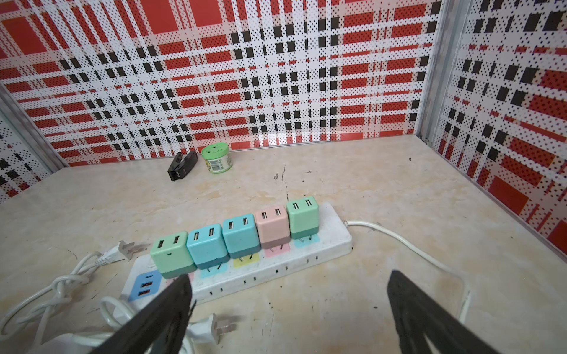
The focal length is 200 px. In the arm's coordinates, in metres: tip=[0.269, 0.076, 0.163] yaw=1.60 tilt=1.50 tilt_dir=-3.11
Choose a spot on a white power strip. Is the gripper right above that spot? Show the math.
White power strip: at (331, 242)
Going straight down, the gripper lands: below the picture
Offset right in the picture: about 0.049 m
Offset up in the picture: about 0.127 m
Picture right, in the arm's axes = (cos(yaw), sin(yaw)) = (cos(1.60), sin(1.60)) = (-0.029, 1.000)
Picture up, in the arm's axes = (-sin(yaw), cos(yaw)) = (-1.000, -0.029)
Move = offset right * picture right + offset up * picture up = 0.049 * (-0.029, 1.000) + 0.127 * (-1.000, -0.029) = (-0.128, 0.045) m
Target = tip + move = (0.269, 0.076) + (-0.128, 0.045) = (0.141, 0.121) m
Length of the move = sqrt((-0.128)^2 + 0.045^2) = 0.136 m
Lined up (within 0.02 m)? 0.136 >= 0.02, so no
